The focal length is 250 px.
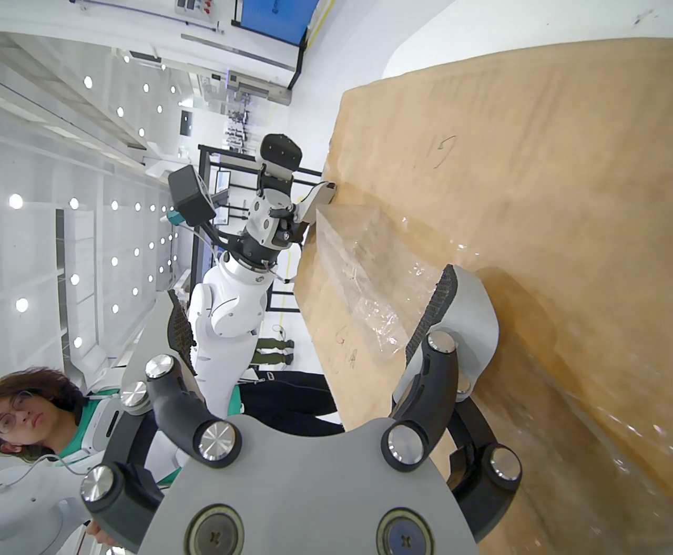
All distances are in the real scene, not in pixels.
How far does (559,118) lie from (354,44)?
286.7 centimetres

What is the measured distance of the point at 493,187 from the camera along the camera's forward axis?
104mm

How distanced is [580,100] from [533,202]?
0.123ft

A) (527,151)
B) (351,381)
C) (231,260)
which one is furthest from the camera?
(231,260)

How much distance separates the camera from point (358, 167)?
0.709ft

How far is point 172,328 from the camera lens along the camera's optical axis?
0.091 meters

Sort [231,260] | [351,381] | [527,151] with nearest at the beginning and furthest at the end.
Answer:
[527,151]
[351,381]
[231,260]

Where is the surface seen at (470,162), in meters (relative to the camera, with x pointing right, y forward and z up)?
(0.069, 0.114, 0.050)

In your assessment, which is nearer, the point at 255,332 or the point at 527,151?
the point at 527,151

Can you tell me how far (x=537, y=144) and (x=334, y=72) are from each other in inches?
128.34

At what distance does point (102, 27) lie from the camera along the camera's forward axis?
2.700 metres

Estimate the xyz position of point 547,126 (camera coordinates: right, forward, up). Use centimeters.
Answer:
(8.4, 8.7, 5.3)

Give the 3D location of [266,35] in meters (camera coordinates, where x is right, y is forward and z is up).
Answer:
(-0.830, 3.512, 3.401)

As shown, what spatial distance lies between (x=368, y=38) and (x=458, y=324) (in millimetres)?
2654

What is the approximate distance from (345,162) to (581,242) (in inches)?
7.73

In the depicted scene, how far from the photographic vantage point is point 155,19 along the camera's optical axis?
2.902 meters

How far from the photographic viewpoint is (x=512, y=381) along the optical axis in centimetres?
9.6

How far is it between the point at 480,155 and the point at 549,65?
0.040 m

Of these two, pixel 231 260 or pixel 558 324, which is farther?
pixel 231 260

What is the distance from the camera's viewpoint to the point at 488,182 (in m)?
0.106

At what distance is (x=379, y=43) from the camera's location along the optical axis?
1.784m

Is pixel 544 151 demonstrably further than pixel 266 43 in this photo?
No

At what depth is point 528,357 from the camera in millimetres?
91
